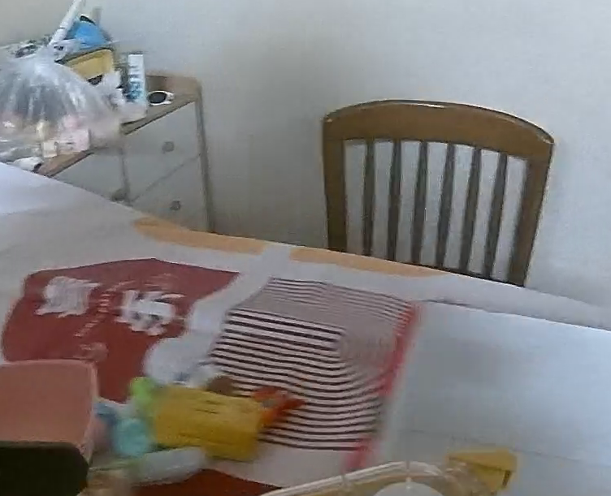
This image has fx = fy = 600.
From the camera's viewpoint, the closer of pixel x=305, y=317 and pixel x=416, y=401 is pixel x=416, y=401.
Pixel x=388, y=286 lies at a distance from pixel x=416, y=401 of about 20.6cm.
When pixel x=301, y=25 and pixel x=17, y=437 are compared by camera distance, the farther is pixel x=301, y=25.
